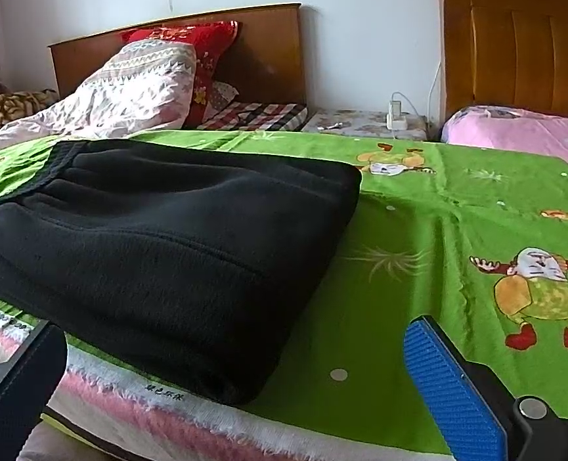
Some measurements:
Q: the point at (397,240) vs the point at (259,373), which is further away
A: the point at (397,240)
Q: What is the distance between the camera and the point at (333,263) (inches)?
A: 12.9 in
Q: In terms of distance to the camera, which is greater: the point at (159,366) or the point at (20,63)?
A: the point at (20,63)
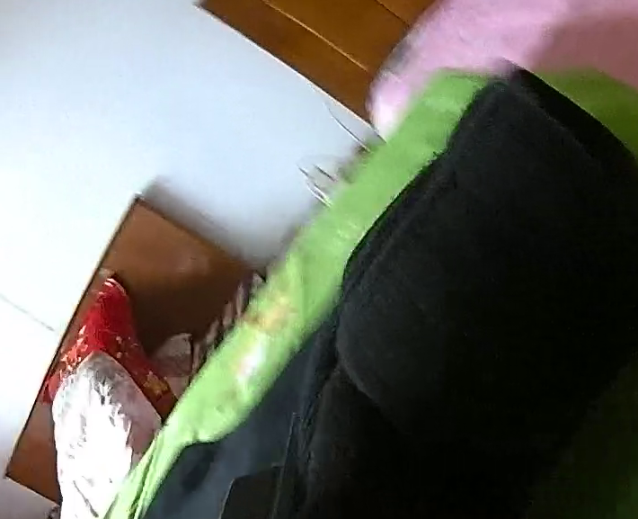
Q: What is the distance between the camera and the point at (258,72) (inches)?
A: 65.5 in
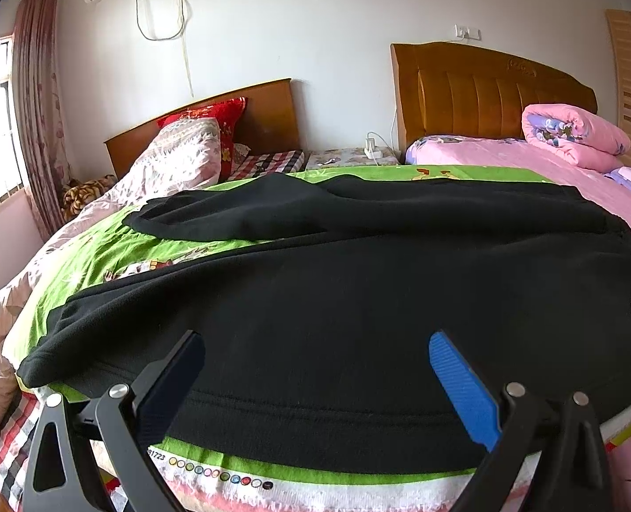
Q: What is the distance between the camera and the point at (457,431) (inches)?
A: 4.6 in
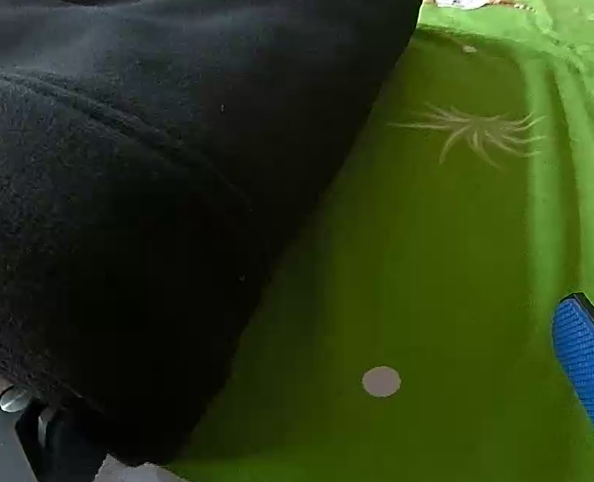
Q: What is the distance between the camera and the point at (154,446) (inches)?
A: 3.5 in
